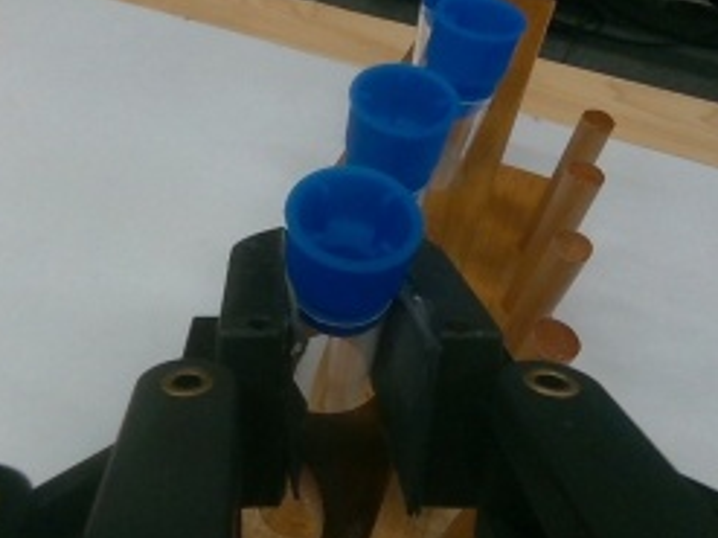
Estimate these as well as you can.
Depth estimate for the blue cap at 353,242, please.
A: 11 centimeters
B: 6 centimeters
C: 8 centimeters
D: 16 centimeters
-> C
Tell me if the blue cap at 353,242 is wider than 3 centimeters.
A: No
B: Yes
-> A
